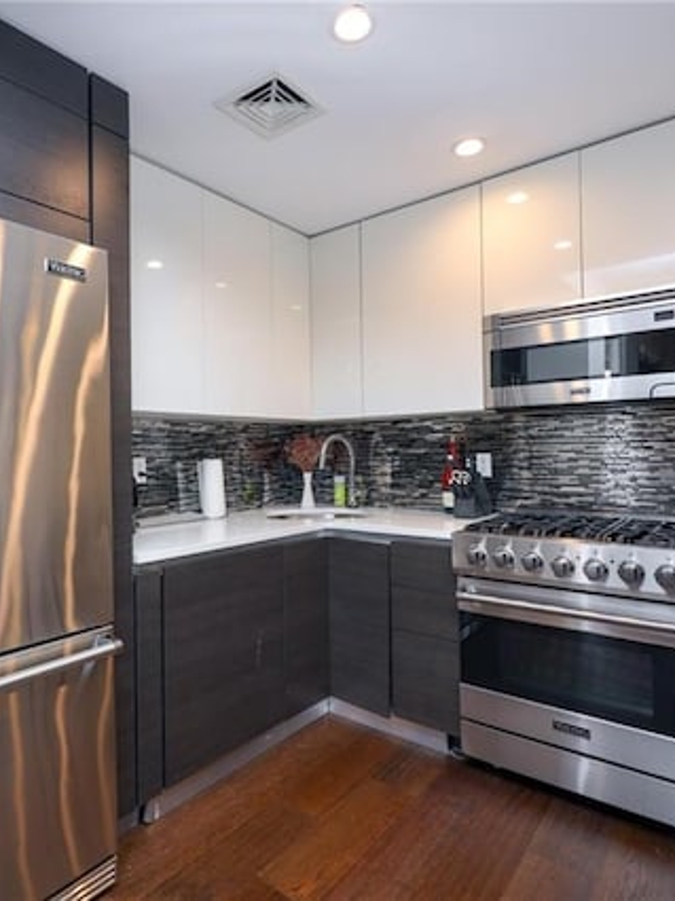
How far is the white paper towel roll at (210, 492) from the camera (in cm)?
278.1
